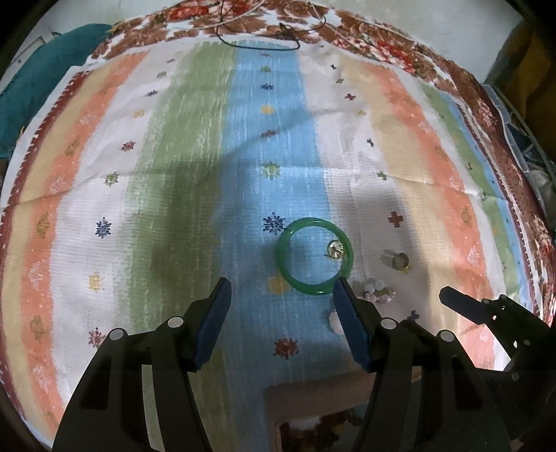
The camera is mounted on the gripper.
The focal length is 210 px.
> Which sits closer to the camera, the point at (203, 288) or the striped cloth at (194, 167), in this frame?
The point at (203, 288)
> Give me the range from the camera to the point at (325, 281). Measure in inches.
7.6in
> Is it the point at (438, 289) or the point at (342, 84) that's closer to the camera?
The point at (438, 289)
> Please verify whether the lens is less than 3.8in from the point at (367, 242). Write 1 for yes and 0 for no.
0
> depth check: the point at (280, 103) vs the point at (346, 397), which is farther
The point at (280, 103)
